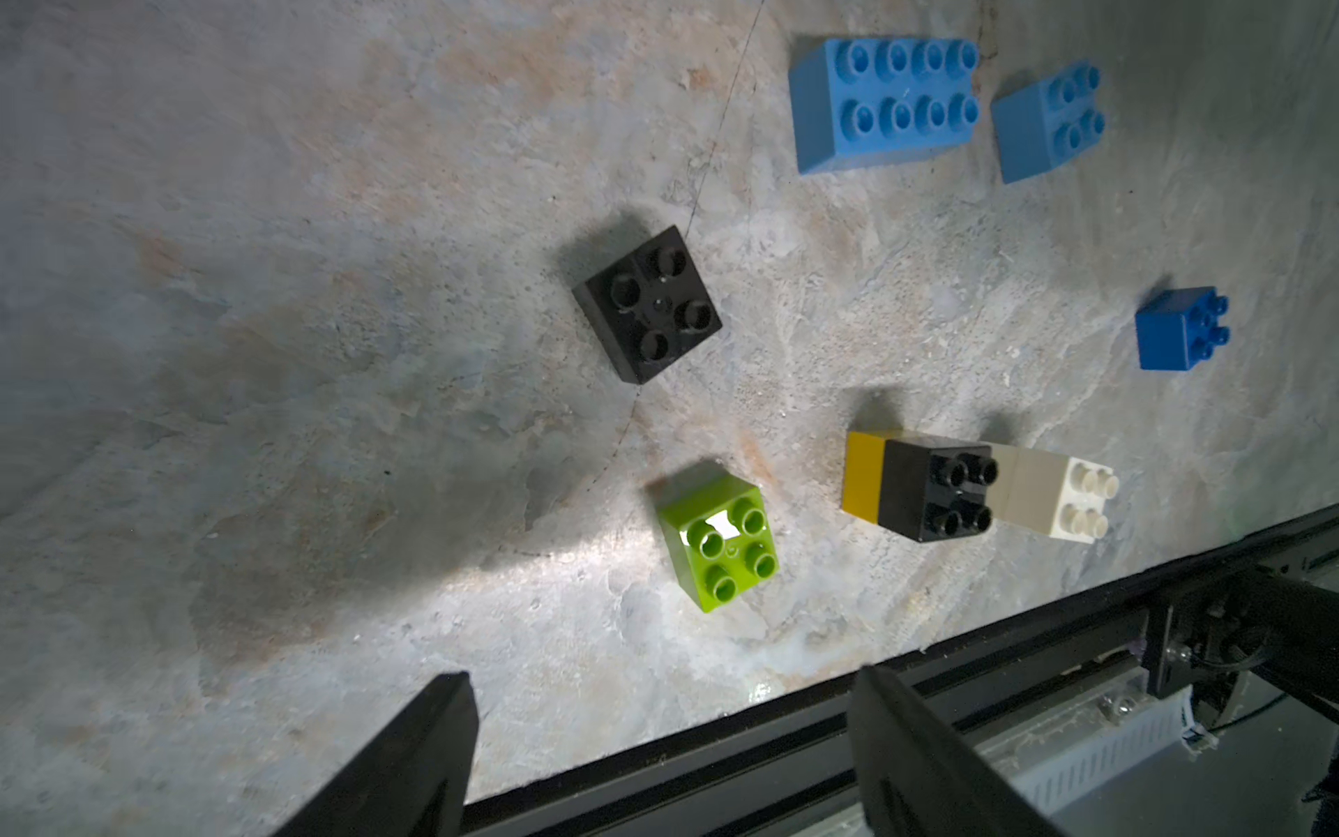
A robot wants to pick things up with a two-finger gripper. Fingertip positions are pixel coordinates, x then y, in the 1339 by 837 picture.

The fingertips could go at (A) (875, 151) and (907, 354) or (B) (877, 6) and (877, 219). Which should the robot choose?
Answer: B

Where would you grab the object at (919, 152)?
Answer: [[867, 24], [881, 199]]

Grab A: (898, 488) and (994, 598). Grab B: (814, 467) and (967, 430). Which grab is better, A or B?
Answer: B

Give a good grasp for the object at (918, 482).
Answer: [[846, 562], [946, 398]]

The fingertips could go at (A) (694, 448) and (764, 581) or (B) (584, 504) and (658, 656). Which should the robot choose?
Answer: A

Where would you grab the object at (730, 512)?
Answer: [[644, 573], [773, 498]]

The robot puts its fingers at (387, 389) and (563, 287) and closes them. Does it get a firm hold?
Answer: No

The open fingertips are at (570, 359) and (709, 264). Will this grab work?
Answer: Yes

